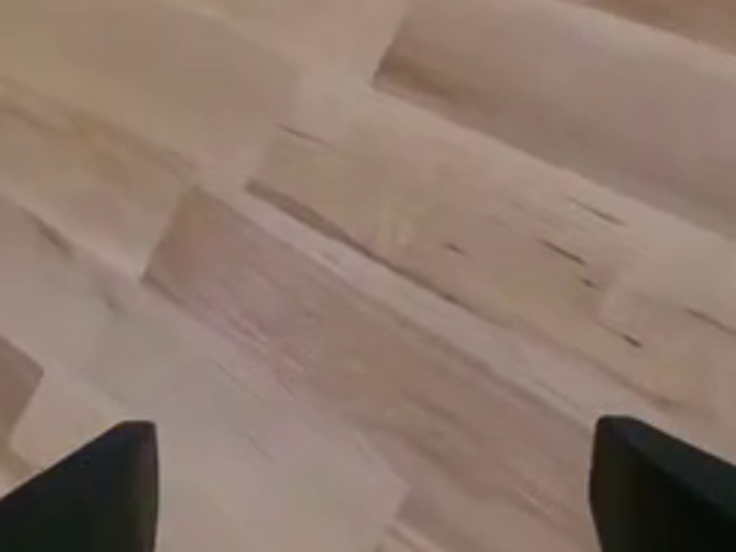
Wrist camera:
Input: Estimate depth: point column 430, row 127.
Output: Approximately 11.3 inches.
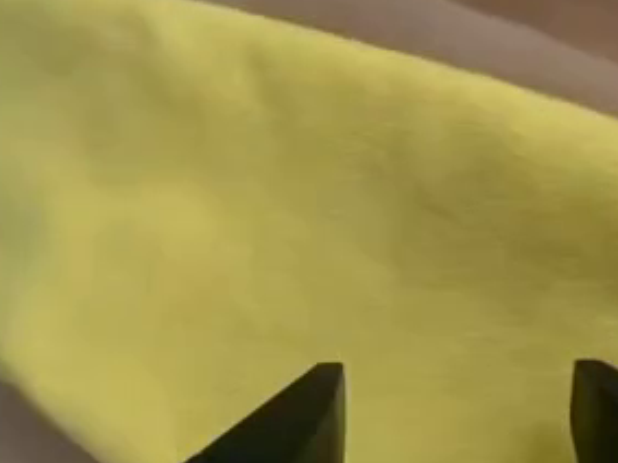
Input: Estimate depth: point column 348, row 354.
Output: Approximately 6.1 inches.
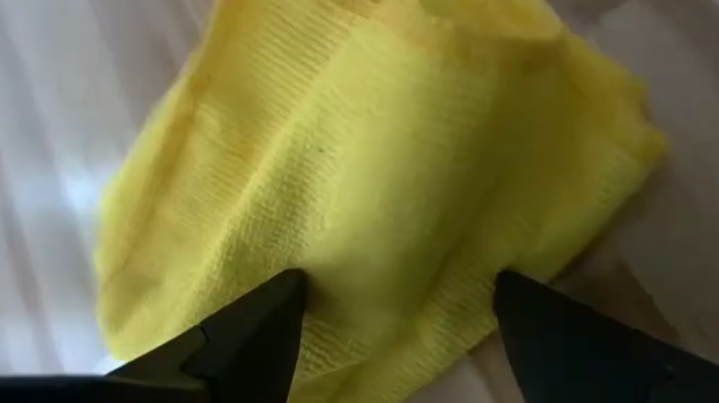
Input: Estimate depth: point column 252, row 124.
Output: Approximately 4.9 inches.
